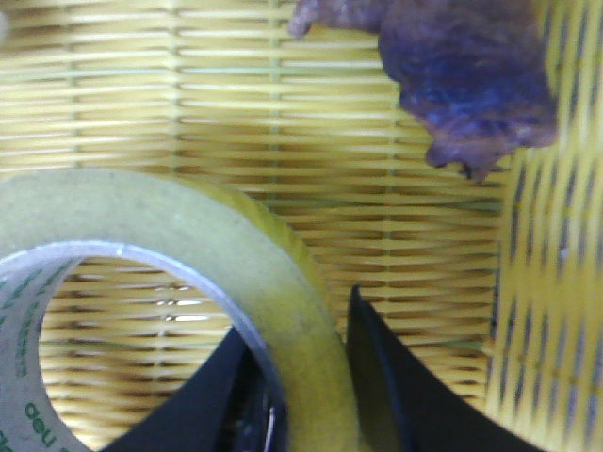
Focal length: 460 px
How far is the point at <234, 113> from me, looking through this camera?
15.4 cm
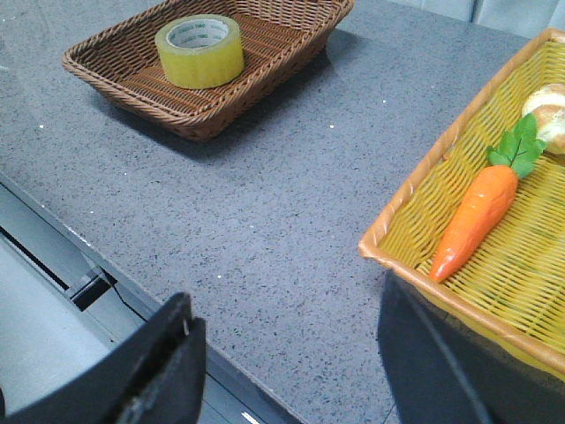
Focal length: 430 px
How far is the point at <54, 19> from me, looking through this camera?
75.9 cm
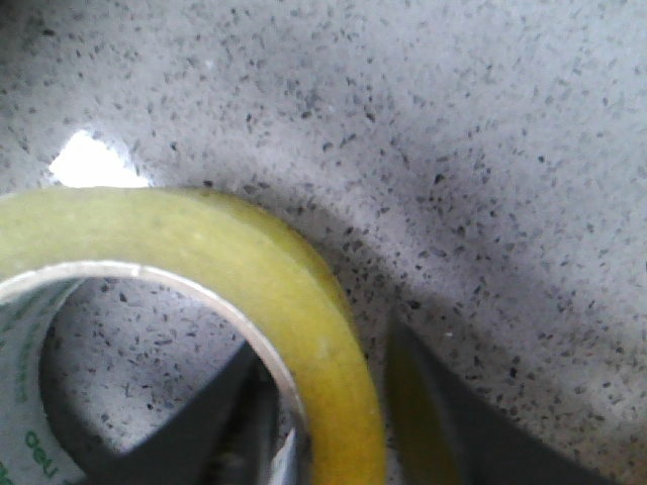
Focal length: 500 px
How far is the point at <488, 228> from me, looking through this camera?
14.6 cm
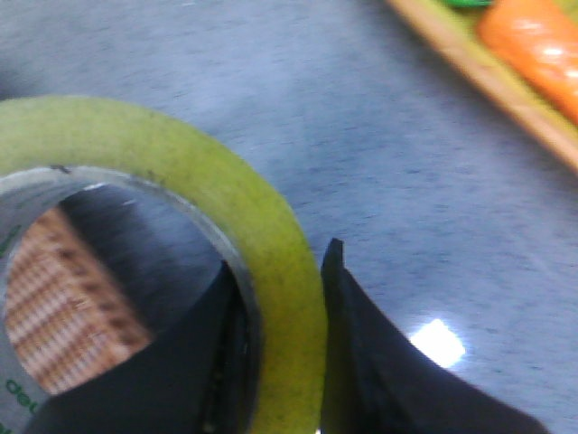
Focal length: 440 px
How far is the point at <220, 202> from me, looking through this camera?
9.8 cm
